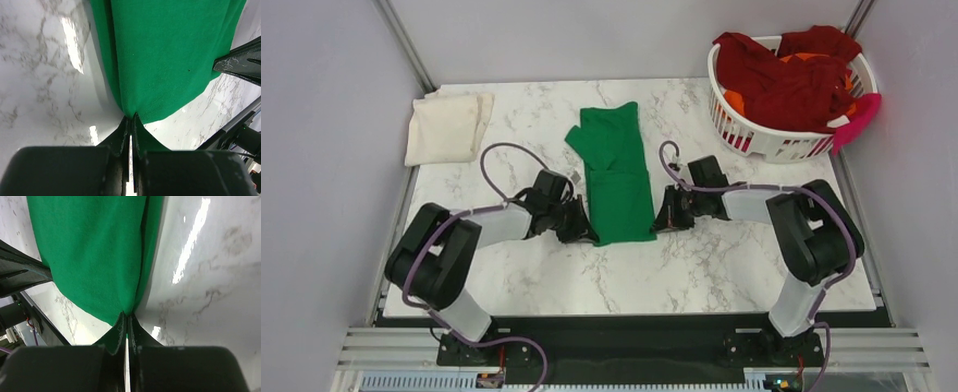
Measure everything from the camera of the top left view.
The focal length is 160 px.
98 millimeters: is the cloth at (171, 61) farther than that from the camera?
Yes
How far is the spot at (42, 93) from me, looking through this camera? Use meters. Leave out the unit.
0.096
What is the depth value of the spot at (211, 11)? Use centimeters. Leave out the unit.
15.1
